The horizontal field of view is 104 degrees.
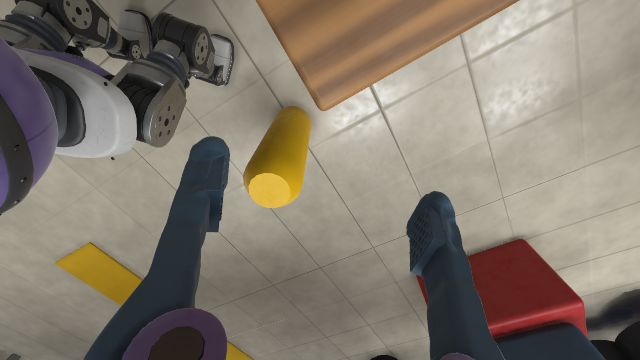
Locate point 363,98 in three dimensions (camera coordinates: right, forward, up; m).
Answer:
(0.201, 1.160, 0.376)

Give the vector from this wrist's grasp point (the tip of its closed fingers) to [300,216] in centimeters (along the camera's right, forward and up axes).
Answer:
(-12.1, 138.4, -21.7)

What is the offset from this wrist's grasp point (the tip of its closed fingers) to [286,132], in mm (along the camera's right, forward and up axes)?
(-120, 741, 170)

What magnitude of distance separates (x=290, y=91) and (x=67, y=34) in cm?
72.9

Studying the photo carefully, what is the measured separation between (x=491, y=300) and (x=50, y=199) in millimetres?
2601

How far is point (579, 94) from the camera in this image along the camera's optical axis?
113.2cm

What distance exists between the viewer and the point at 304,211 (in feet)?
4.921

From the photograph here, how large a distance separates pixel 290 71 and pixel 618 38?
134.8 cm

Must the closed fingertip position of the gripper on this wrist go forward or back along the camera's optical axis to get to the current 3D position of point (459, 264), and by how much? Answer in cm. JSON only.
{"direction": "back", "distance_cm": 4.1}

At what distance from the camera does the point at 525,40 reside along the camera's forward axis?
102.9cm

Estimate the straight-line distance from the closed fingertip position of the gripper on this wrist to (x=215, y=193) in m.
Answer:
0.060

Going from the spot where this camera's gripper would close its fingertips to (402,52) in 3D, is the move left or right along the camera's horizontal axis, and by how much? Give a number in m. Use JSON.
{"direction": "right", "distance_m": 0.098}

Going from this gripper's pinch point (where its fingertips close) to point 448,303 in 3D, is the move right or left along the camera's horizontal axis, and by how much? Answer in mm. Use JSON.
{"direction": "right", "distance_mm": 39}

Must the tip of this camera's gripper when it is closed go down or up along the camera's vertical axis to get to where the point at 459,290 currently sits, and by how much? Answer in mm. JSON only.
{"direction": "down", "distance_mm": 33}

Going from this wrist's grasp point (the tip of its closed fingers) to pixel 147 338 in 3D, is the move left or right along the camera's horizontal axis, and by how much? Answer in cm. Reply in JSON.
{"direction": "left", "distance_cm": 3.6}

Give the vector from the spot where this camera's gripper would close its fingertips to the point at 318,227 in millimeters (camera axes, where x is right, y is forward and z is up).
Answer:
(-12, 1425, -291)

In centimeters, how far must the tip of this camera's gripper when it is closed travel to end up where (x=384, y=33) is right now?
24.9

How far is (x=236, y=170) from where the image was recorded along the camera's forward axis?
4.485 feet

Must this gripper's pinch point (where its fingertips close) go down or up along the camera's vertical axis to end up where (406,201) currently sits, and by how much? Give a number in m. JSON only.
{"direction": "down", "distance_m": 0.120}

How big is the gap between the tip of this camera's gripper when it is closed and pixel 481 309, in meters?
0.083
